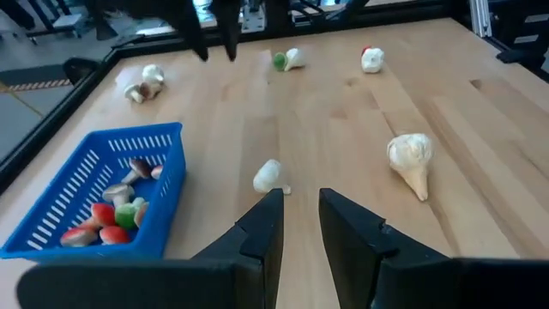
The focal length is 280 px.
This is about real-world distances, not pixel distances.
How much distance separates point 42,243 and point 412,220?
327 mm

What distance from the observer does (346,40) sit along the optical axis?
0.546 metres

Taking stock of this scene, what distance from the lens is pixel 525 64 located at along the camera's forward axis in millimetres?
420

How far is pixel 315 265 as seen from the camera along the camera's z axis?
0.234 meters

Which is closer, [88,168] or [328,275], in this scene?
[328,275]

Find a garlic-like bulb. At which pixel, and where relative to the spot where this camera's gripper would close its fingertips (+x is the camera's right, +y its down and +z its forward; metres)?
(409, 160), offset (0.117, -0.017, 0.155)

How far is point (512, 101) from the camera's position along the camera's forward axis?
1.175 ft

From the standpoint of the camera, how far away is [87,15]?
3535 millimetres

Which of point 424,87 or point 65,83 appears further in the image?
point 65,83

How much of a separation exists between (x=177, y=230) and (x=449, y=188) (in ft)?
0.889

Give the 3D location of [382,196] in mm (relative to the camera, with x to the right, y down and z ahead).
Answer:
(105, 39, 276)

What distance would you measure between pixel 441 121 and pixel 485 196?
0.118m

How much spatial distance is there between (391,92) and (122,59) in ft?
1.839

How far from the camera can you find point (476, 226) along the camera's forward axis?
0.794 ft

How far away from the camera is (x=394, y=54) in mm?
484

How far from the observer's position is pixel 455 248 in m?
0.230

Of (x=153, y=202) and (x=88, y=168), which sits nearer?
(x=153, y=202)

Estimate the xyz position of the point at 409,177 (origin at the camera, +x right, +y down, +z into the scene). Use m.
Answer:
(0.130, 0.019, 0.270)
